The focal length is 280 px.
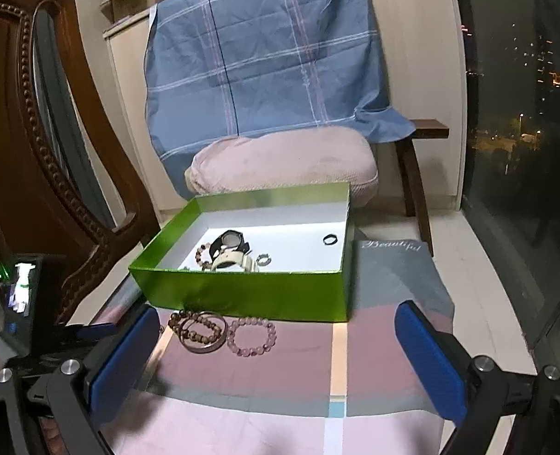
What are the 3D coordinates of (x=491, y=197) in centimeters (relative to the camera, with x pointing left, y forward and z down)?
(-80.4, 85.4, -11.0)

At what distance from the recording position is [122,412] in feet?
0.723

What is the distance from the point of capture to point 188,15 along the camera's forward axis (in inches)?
33.86

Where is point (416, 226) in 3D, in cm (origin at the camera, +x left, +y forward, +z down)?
(-57.2, 109.4, -0.4)

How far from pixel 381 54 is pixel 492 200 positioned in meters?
0.681

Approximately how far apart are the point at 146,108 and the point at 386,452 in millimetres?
1212

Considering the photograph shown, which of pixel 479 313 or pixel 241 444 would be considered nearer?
pixel 241 444

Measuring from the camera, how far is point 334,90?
3.080 feet

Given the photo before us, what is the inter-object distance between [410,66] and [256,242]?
3.022 feet

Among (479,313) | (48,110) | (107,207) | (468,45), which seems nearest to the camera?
(479,313)

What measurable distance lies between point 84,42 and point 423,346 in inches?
60.79

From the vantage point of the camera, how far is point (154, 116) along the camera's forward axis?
0.990 meters

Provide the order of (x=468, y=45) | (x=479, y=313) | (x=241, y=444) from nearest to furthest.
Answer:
1. (x=241, y=444)
2. (x=479, y=313)
3. (x=468, y=45)

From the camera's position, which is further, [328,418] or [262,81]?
[262,81]

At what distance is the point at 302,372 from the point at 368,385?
2.56 inches

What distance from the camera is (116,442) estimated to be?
0.187 m

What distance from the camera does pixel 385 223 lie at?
115.2 centimetres

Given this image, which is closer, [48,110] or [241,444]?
[241,444]

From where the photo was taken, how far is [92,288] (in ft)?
1.051

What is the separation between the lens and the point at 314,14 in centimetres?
80.7

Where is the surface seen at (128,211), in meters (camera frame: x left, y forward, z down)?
(0.250, 0.423, -0.027)

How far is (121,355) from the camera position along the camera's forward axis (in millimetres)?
75

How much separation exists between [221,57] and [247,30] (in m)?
0.146
